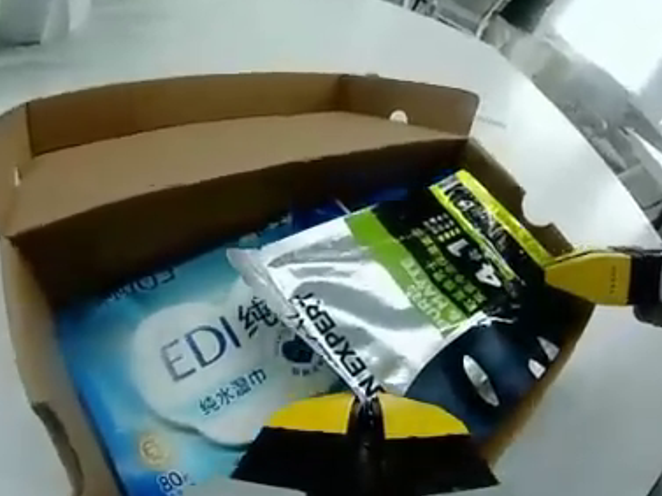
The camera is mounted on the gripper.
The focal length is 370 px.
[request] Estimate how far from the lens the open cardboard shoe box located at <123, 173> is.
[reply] About 6.0 in.
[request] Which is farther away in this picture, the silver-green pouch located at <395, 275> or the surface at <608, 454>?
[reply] The surface at <608, 454>.
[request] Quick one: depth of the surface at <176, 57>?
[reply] About 13.9 in.
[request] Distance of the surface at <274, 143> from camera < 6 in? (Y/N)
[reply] N.
